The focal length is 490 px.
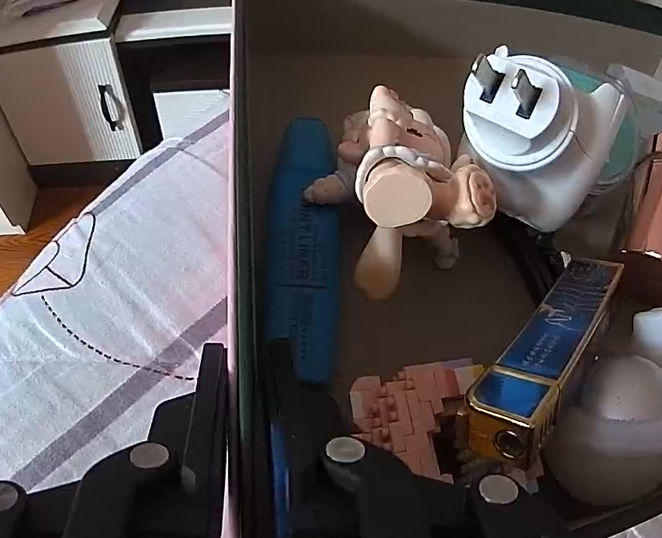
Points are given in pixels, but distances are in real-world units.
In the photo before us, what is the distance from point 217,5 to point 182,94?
19.5 cm

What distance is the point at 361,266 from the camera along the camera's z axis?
0.13 m

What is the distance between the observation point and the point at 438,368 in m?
0.13

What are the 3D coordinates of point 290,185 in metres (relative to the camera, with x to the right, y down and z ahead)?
(-0.014, -0.029, 0.168)

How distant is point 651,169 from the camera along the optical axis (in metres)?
0.15

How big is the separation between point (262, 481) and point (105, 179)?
3.738ft

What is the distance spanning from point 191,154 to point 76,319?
0.277 feet

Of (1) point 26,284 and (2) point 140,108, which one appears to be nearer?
(1) point 26,284

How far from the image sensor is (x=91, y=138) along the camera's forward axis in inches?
37.48

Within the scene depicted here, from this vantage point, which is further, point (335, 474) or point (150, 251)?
point (150, 251)

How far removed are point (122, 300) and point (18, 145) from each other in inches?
40.91

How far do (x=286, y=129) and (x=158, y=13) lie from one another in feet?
2.74

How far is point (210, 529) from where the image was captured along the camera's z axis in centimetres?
6.6

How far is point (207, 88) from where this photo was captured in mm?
881

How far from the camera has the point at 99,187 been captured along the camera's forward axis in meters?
1.08

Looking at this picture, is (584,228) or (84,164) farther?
(84,164)

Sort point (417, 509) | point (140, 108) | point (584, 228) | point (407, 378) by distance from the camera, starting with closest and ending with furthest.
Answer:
1. point (417, 509)
2. point (407, 378)
3. point (584, 228)
4. point (140, 108)

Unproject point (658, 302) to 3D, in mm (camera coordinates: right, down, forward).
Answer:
(114, 13, 143)

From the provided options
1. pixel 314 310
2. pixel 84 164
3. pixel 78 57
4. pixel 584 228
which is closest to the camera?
pixel 314 310

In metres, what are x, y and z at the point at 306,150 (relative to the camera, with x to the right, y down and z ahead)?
(-0.008, -0.043, 0.175)

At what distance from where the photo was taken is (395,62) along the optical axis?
0.23 m

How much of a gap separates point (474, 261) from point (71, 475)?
0.15 metres

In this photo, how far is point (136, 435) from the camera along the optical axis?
5.20 inches
